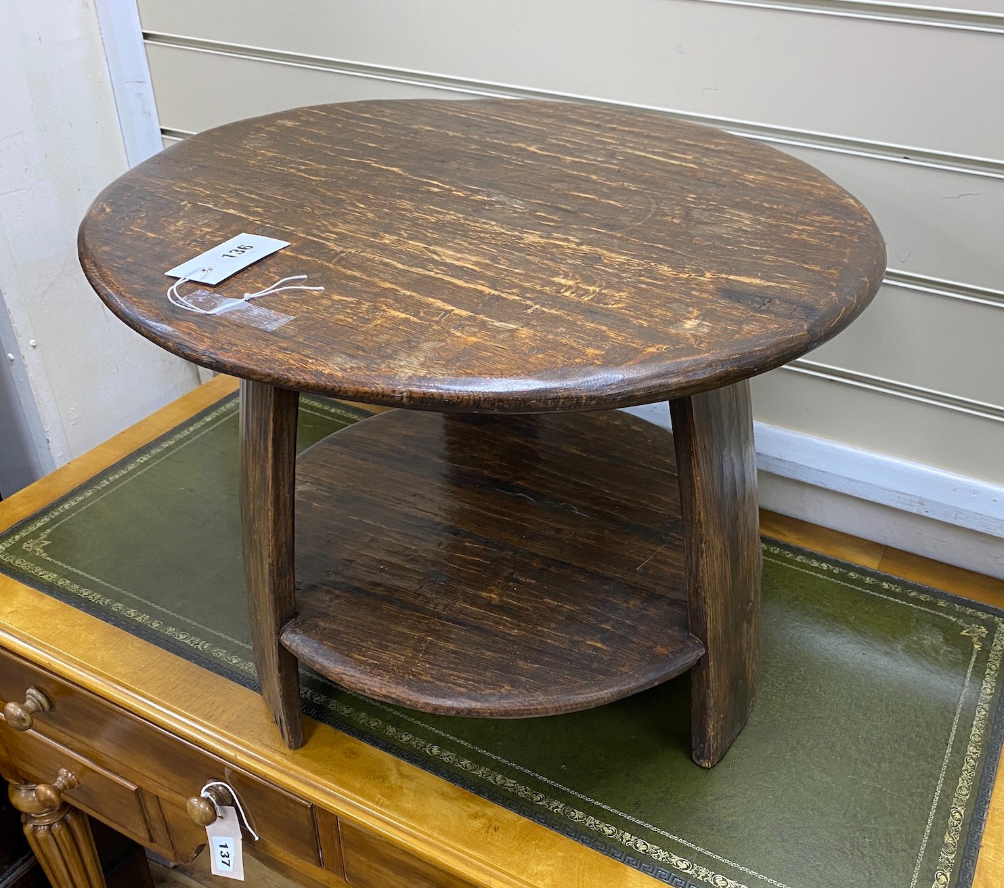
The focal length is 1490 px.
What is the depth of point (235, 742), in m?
1.17
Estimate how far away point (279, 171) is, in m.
1.17
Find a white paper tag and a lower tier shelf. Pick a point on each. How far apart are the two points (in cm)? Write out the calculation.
White paper tag: pixel (227, 258), depth ≈ 101.2 cm
Lower tier shelf: pixel (492, 561), depth ≈ 119.1 cm
Gap across the image ≈ 28.4 cm
Depth gap = 119.1 - 101.2 = 17.9 cm
Straight-line distance = √(gap across the image² + depth gap²) = √(28.4² + 17.9²) = 33.6 cm
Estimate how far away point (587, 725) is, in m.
1.20
